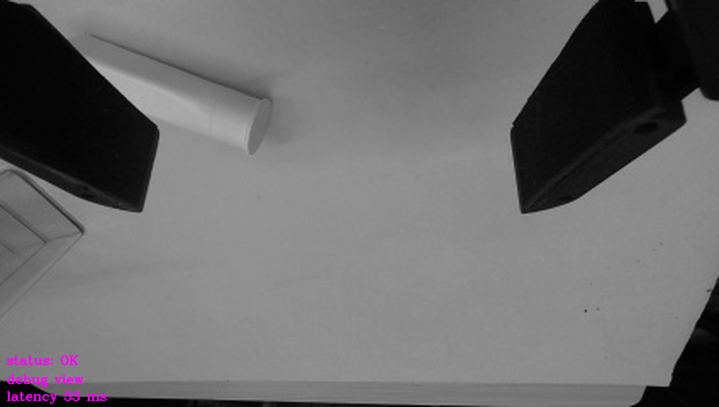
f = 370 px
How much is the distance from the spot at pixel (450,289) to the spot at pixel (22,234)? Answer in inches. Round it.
12 inches
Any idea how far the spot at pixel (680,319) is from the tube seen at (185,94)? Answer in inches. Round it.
13 inches
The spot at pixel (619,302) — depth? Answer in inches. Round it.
9 inches
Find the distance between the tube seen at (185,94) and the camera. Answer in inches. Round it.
6 inches
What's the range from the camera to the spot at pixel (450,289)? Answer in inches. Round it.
10 inches
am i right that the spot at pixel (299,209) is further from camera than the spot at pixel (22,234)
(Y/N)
N
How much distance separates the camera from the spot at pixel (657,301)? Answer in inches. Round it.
9 inches
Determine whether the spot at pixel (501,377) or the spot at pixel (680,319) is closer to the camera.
the spot at pixel (680,319)
